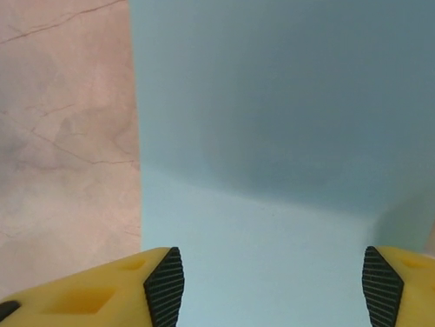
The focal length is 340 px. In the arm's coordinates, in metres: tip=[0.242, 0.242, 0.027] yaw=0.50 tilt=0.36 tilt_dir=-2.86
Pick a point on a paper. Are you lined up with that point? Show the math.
Paper: at (323, 82)
Going straight down, the gripper lands at: (292, 223)
Offset right in the picture: about 0.008 m
Offset up in the picture: about 0.047 m
Picture right, in the arm's axes = (cos(yaw), sin(yaw)) = (cos(0.50), sin(0.50)) = (0.878, 0.479)
Picture up, in the arm's axes = (-sin(yaw), cos(yaw)) = (-0.479, 0.878)
Move = offset right * picture right + offset up * picture up = 0.008 * (0.878, 0.479) + 0.047 * (-0.479, 0.878) = (-0.015, 0.045) m
Target = tip + move = (0.242, 0.242) + (-0.015, 0.045) = (0.227, 0.287) m
Length of the move = sqrt((-0.015)^2 + 0.045^2) = 0.047 m
Lined up (within 0.02 m)? 0.047 >= 0.02, so no
